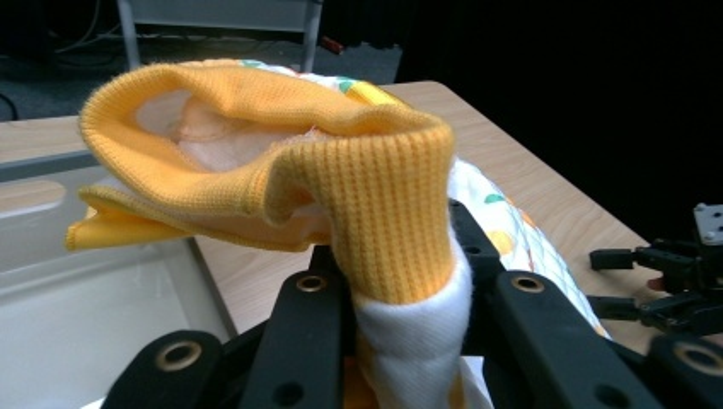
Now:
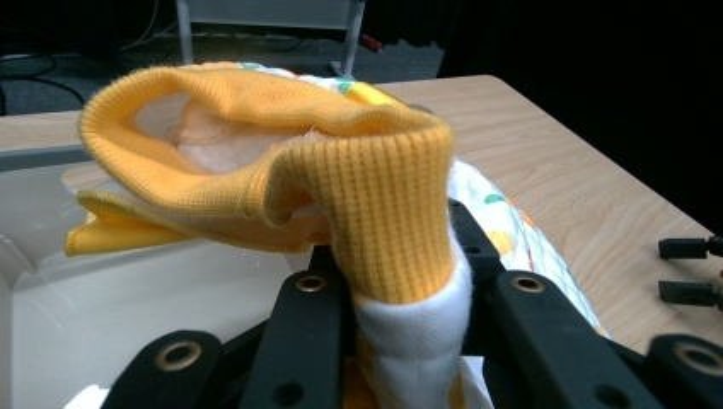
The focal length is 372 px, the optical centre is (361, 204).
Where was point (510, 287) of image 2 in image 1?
on the gripper
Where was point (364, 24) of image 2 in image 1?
[321, 26]
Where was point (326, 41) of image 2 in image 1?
[285, 43]
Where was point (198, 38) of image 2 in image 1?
[147, 40]
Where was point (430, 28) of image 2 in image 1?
[391, 30]
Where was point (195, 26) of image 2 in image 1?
[141, 28]
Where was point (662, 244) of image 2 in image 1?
[592, 255]
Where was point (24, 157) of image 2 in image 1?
out of view
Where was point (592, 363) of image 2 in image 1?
on the gripper
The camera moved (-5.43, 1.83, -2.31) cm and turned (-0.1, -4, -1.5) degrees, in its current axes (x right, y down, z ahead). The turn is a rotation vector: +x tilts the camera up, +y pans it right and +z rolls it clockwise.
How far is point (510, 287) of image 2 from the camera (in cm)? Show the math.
In image 1: it moves with the camera, so can't triangulate
Depth ≈ 7.4 cm
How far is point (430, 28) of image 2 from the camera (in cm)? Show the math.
In image 1: (391, 30)
Lens distortion: small
Without the rotation = (391, 30) rotated by (0.1, 4, 1.5) degrees = (422, 29)
Parallax in x = 422 - 430 = -8 px, too small to triangulate
Depth ≈ 242.9 cm
